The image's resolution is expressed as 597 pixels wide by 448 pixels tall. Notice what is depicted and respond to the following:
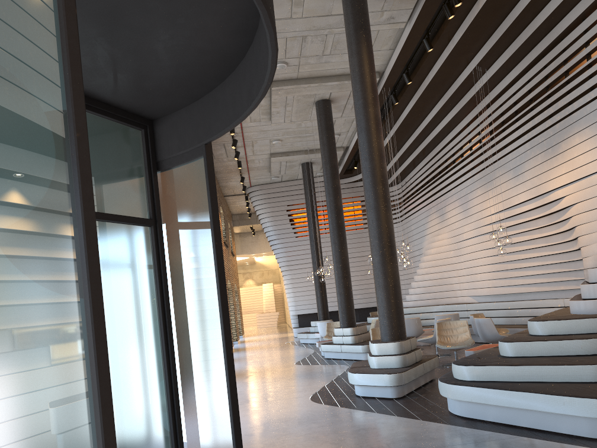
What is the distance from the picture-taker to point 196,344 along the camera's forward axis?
331 centimetres

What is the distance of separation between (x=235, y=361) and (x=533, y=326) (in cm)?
933

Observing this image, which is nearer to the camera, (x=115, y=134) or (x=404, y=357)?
(x=115, y=134)

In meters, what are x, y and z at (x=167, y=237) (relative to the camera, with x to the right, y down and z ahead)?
(-0.88, 0.09, 3.50)

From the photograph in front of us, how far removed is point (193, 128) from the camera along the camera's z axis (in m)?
3.35

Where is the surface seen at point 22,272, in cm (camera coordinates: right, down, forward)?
(-47, 8, 89)

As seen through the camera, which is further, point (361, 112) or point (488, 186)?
point (488, 186)

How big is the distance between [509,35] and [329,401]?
6.95 m

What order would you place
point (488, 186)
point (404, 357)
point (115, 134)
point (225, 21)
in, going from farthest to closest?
point (488, 186), point (404, 357), point (115, 134), point (225, 21)

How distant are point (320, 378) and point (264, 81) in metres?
7.44

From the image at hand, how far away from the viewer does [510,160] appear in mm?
10788

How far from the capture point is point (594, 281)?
626 cm

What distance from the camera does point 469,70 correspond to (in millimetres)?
10858

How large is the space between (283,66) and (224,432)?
880cm

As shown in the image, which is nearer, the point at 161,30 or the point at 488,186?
the point at 161,30

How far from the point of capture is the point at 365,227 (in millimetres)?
20210

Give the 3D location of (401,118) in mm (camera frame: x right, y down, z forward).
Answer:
(2668, -2707, 13976)

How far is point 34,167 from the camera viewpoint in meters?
0.94

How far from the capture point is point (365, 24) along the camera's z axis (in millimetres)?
8051

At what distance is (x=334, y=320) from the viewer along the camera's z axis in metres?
20.9

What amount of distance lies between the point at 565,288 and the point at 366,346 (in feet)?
13.5

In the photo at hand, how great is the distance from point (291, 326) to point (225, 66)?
84.8 feet

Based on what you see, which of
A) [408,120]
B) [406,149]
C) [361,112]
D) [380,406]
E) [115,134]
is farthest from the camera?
[406,149]
